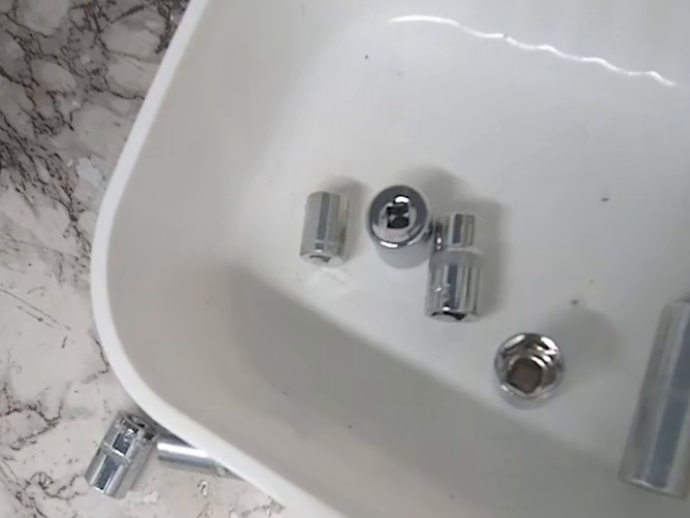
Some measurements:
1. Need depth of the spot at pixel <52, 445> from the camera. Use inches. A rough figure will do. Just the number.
10
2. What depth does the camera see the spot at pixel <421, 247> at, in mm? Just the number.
231
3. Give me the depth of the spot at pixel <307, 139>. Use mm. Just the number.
256
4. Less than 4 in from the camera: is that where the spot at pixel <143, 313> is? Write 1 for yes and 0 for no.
0
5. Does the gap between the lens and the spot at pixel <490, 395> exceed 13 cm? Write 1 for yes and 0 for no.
1
